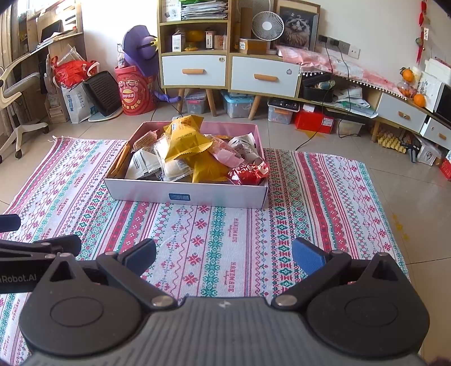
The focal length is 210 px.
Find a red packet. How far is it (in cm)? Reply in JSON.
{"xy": [248, 173], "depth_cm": 29.7}
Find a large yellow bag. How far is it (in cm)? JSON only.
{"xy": [186, 138], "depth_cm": 29.4}
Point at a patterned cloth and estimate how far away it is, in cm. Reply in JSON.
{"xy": [324, 202], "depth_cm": 33.4}
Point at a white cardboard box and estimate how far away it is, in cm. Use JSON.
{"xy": [140, 194], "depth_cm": 30.9}
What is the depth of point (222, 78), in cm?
103.4
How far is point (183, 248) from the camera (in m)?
0.265
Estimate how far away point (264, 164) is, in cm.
31.4
